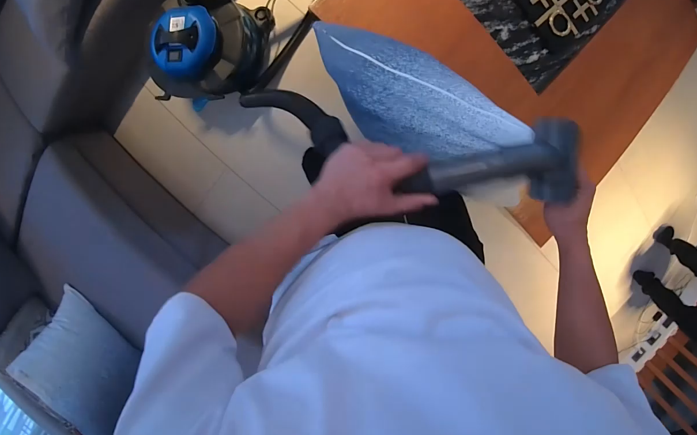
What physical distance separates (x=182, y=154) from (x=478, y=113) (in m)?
1.211

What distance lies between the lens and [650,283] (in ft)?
5.343

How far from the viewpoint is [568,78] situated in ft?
2.719

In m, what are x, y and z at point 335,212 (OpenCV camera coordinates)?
(-0.016, -0.005, 0.432)

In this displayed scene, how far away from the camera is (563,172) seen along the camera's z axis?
1.252 ft

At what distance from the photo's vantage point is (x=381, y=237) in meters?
0.393

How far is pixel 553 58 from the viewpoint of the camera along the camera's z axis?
0.817 meters

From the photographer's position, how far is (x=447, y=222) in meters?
0.644

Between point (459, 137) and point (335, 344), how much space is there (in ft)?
1.196

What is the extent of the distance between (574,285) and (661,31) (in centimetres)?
109.6

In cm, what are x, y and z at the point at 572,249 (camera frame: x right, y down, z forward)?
(29.6, 5.0, 40.5)

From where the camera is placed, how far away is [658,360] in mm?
1821

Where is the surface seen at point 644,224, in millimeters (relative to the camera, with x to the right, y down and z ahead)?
(1731, 100, 1561)

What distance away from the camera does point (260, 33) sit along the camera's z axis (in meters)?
1.040

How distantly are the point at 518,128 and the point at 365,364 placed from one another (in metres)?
0.374

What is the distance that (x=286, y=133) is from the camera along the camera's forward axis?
126.2 centimetres
